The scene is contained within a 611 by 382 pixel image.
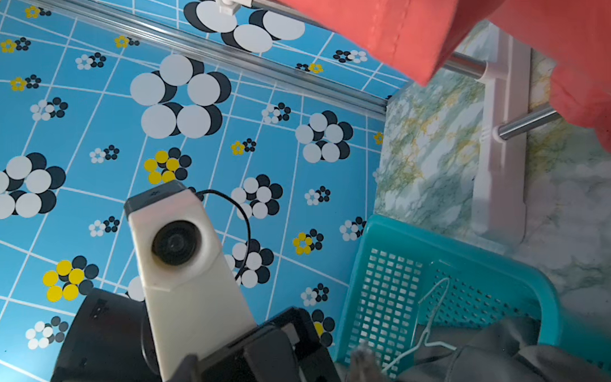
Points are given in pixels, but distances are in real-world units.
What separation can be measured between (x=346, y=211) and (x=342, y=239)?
0.208ft

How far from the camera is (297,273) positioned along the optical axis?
0.878 meters

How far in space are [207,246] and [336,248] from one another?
75.1 cm

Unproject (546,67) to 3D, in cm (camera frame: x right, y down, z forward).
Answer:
(27.7, -13.7, 47.1)

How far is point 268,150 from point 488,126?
527mm

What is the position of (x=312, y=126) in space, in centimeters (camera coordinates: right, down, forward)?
(1.3, -15.6, 95.6)

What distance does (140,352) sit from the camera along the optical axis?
234 mm

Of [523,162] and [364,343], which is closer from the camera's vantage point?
[523,162]

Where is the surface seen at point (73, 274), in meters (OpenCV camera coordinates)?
(-0.481, 0.159, 0.747)

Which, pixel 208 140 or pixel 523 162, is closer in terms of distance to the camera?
pixel 523 162

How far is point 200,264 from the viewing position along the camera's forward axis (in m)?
0.177

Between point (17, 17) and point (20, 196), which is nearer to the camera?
point (20, 196)

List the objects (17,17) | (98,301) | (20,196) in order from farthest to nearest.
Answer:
(17,17) → (20,196) → (98,301)

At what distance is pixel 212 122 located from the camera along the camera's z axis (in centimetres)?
88.1

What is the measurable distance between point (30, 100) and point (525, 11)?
93.0 cm

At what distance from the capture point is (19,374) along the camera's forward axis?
69.8 cm

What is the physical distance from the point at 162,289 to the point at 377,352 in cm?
49.3

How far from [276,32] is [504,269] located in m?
0.646

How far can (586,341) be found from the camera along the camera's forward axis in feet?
0.970

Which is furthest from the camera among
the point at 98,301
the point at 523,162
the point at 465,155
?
the point at 465,155

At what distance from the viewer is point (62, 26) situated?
816mm

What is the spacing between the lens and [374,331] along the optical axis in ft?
1.975

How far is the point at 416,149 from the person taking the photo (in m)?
0.705
